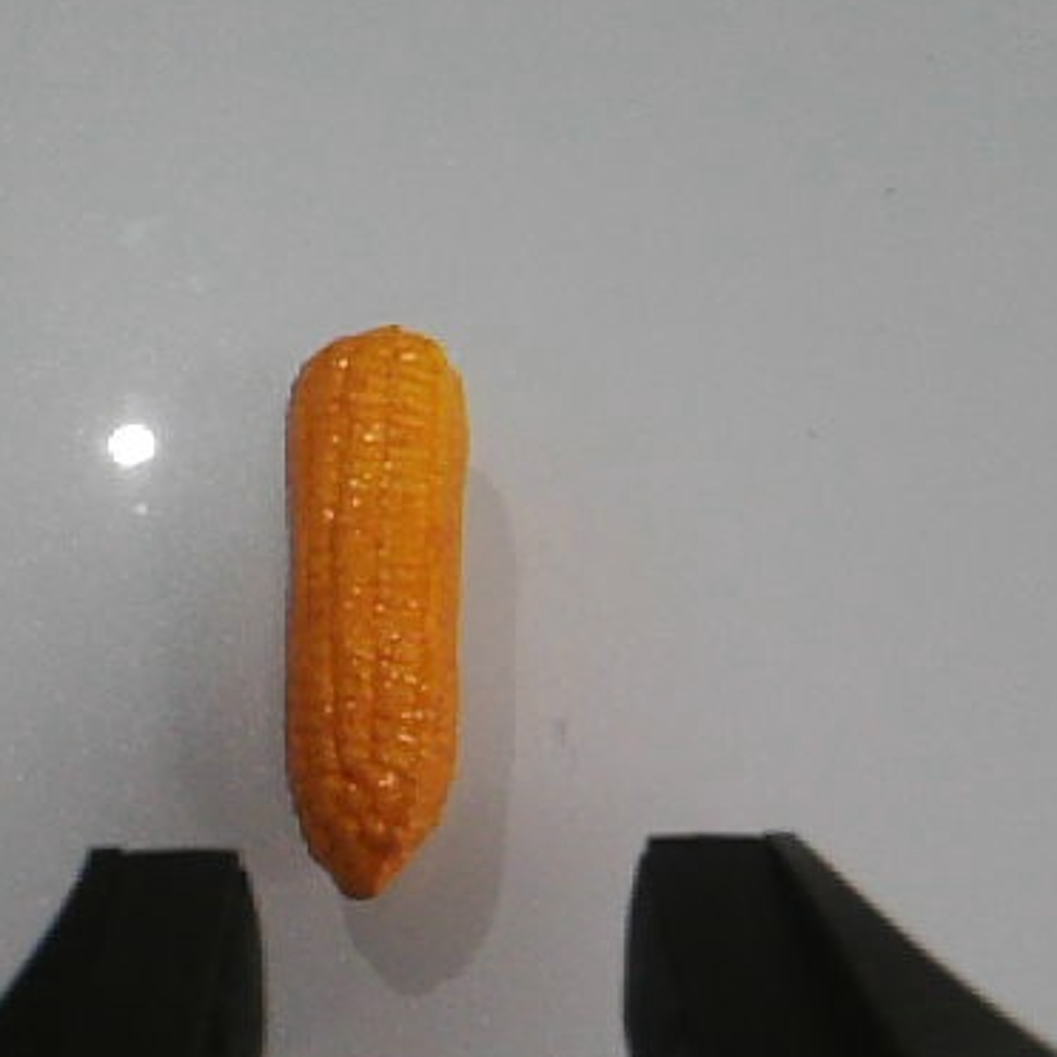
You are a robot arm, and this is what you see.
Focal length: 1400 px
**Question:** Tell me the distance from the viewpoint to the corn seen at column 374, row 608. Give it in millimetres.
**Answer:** about 309 millimetres

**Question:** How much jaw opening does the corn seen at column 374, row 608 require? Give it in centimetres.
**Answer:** about 4.0 centimetres

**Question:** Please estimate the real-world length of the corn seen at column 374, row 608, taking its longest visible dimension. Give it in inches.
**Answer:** about 5.3 inches

